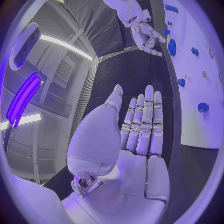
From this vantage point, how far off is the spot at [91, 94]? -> Around 124.3 cm
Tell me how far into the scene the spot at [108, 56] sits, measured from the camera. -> Around 127.8 cm
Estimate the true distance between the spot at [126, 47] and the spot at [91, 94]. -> Around 109.0 cm
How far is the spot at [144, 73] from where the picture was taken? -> Around 72.8 cm
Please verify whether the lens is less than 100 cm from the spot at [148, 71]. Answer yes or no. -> Yes
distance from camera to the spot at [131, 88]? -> Around 78.0 cm
